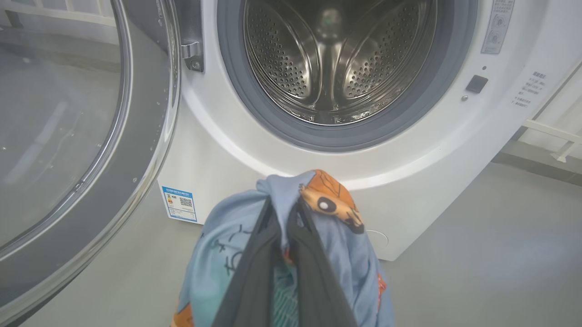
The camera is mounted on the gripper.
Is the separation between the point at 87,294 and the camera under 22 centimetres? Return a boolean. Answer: False
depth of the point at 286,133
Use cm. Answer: 37.4 centimetres
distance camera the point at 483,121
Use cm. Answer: 31.1 centimetres
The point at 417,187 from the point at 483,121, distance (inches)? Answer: 5.6 inches
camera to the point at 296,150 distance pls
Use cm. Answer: 39.1 centimetres
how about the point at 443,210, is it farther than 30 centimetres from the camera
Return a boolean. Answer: True
